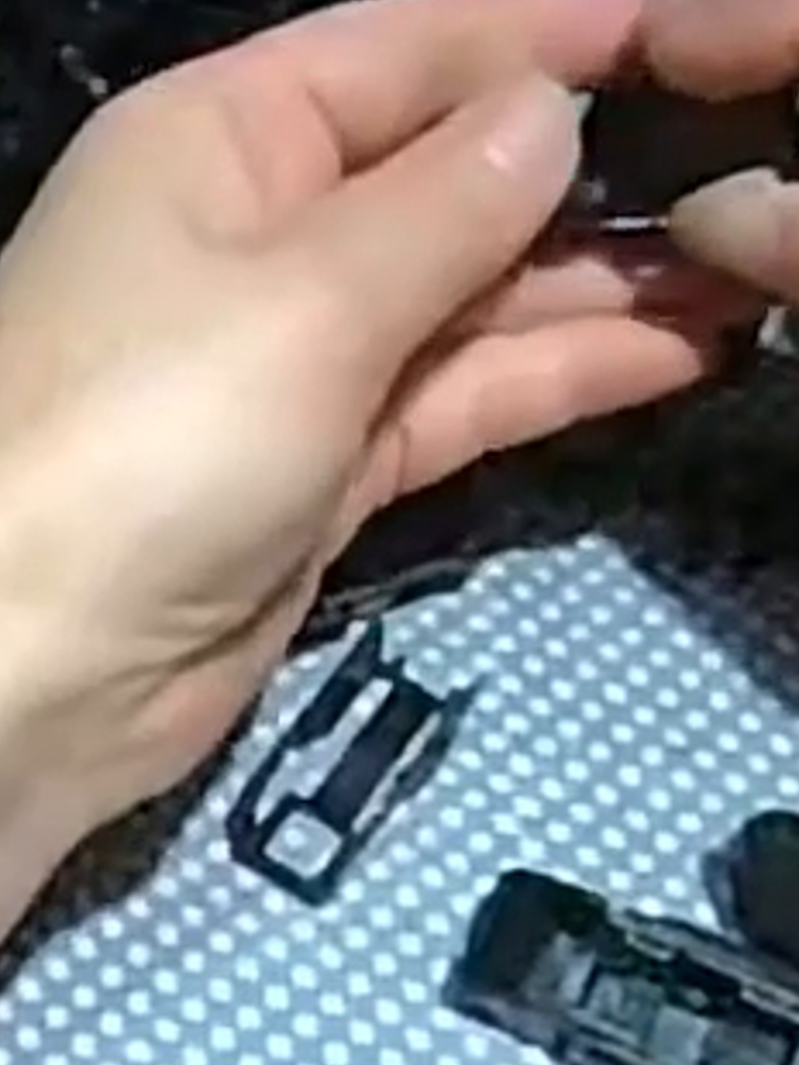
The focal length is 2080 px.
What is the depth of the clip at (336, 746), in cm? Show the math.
Edge pixels: (415, 679), (259, 877)
Physical span ≈ 3.7 cm
Span in pixels = sqrt((415 - 259)^2 + (877 - 679)^2) = 252 px
Depth = focal length * physical span / span in pixels = 2080 * 3.7 / 252 = 30.5 cm
